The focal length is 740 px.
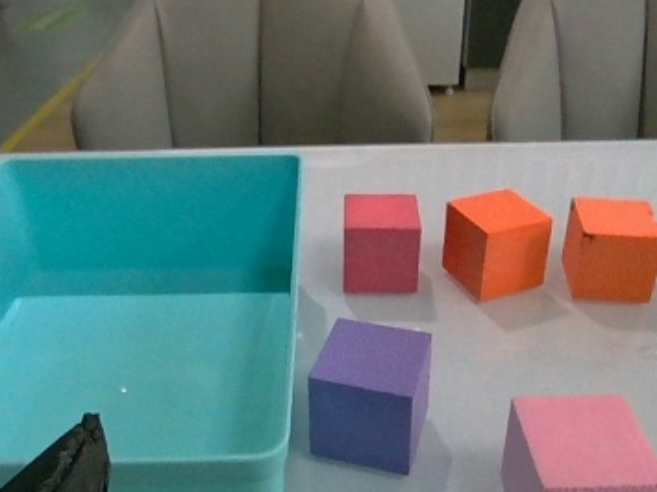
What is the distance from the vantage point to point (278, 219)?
59.1 cm

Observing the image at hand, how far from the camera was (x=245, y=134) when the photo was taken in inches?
43.15

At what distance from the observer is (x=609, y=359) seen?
1.686ft

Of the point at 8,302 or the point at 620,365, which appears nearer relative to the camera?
the point at 620,365

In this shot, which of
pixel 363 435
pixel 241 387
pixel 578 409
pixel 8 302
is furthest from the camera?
pixel 8 302

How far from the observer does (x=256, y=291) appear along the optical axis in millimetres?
584

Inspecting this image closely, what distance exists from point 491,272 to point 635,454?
0.229m

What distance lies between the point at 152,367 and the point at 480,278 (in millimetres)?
249

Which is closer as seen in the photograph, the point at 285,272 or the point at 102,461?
the point at 102,461

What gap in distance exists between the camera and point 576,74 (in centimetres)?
106.5

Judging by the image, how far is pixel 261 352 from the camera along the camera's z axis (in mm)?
518

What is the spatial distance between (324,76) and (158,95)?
0.234 metres

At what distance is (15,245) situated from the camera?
578 mm

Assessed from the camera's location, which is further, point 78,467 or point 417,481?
point 417,481

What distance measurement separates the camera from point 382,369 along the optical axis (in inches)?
15.89

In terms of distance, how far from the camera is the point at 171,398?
0.478 m

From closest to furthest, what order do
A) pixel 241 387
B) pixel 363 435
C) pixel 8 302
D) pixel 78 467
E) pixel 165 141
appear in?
pixel 78 467 → pixel 363 435 → pixel 241 387 → pixel 8 302 → pixel 165 141

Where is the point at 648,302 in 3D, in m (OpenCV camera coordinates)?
(0.247, 0.044, 0.571)

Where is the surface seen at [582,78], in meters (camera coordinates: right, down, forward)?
(0.365, -0.241, 1.068)

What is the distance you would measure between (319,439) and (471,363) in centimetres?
14.1

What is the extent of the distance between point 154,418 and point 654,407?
1.041 ft

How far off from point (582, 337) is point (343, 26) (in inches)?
24.88

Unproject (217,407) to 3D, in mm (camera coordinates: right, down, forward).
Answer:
(-71, 103, 469)
